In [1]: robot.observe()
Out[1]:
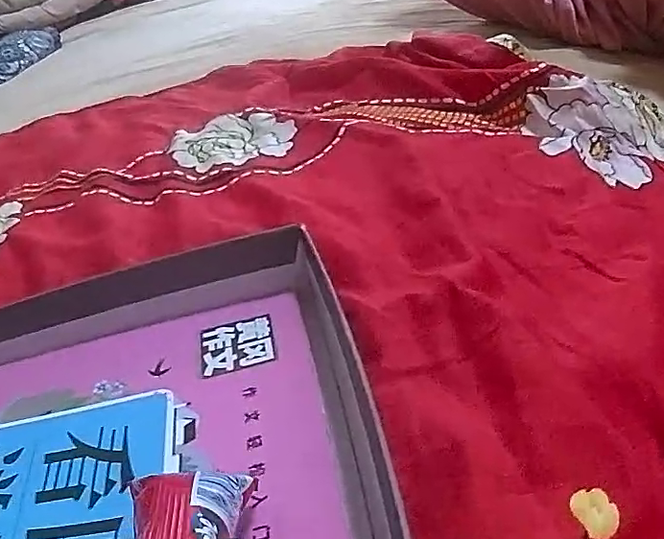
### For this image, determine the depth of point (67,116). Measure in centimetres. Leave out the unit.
57.0

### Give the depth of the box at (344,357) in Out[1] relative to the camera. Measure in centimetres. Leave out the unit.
19.2

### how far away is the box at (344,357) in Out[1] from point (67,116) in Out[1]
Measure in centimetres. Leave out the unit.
50.7

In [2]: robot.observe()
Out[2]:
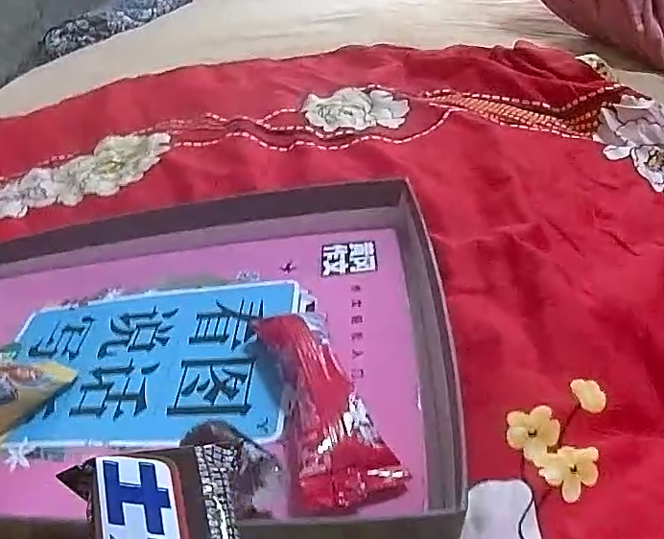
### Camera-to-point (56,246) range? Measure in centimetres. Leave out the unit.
36.8

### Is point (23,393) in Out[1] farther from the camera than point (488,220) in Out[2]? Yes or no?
no

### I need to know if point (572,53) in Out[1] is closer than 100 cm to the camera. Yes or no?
yes

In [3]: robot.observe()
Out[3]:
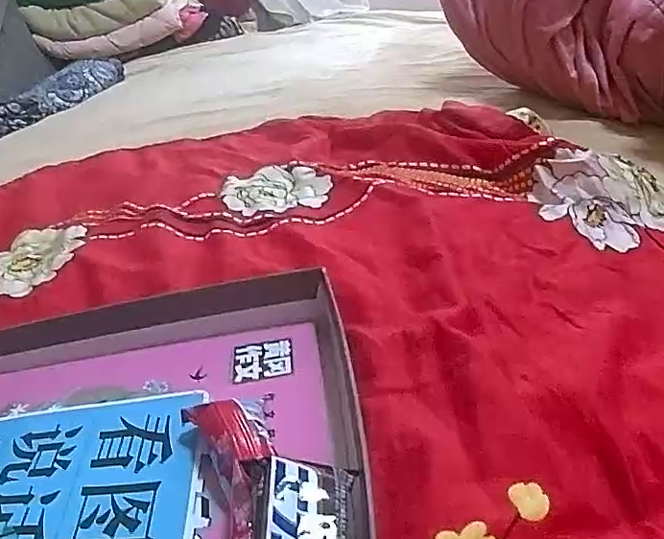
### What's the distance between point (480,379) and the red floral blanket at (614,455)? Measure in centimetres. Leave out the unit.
6.9

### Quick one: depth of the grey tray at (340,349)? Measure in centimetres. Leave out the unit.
25.8

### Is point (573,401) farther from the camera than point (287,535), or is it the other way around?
point (573,401)

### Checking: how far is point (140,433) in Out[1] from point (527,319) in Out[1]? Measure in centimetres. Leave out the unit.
15.4

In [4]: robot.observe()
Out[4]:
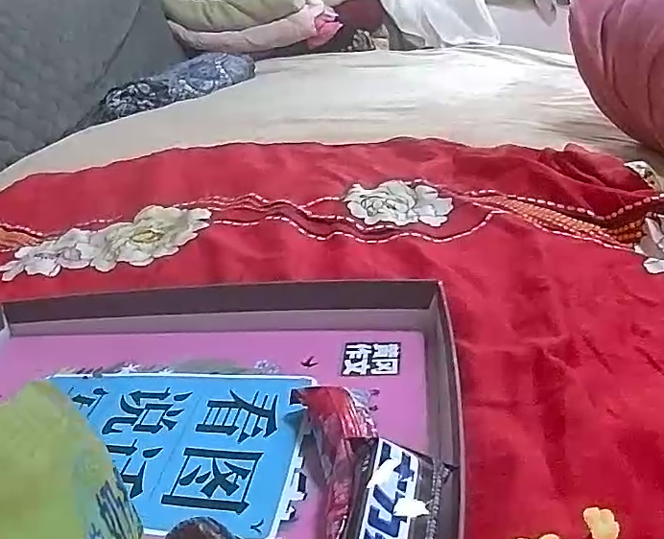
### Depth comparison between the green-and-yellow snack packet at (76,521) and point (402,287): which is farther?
point (402,287)

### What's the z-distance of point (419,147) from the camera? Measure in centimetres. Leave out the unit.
64.2

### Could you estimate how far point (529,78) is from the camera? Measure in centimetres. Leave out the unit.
116.6

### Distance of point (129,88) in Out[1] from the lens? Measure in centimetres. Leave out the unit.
67.3

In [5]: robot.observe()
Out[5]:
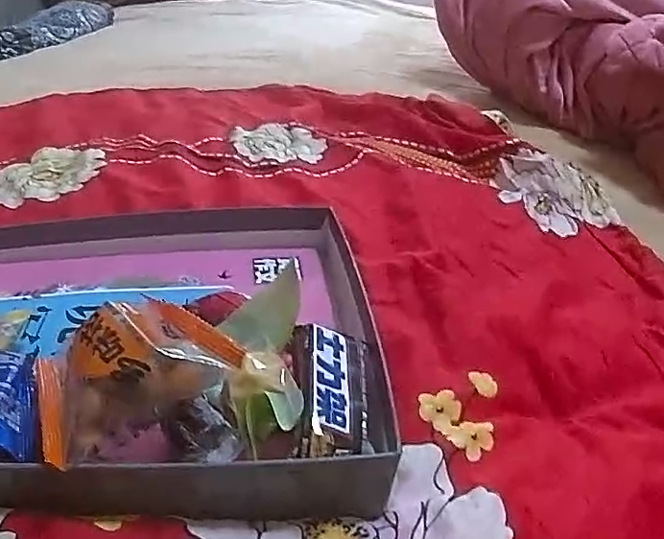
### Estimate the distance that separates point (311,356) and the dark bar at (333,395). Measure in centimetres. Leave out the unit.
2.2

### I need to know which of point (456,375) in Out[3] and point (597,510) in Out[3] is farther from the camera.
point (456,375) in Out[3]

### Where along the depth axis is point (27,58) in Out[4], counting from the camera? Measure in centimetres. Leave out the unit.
110.0

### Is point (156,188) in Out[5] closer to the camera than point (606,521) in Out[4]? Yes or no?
no

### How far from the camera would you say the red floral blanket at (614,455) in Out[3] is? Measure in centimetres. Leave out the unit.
22.3

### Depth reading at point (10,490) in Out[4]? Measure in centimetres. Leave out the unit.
6.3

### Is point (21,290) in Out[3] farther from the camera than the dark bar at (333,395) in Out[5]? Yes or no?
yes

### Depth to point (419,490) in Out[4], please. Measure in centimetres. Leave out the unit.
18.1

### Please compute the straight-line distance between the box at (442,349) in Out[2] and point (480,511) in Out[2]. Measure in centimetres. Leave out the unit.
6.5

